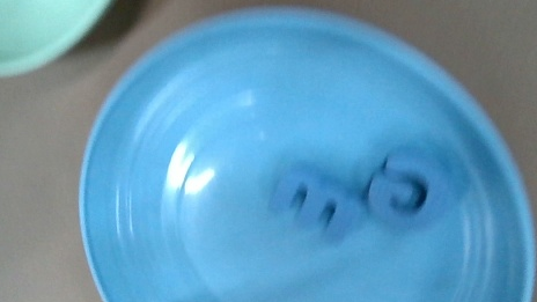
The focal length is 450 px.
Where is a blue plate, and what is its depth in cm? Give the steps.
Position in the image: (256, 94)
Opposite edges: (84, 165), (532, 232)
Size in the image = sqrt((532 - 84)^2 + (232 - 165)^2) = 453 px
True size ≈ 19.3 cm
Distance from the camera = focal length * true size / size in the image = 450 * 19.3 / 453 = 19.2 cm
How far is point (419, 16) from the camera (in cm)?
17.5
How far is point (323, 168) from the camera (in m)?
0.20
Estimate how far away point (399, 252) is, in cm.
19.6
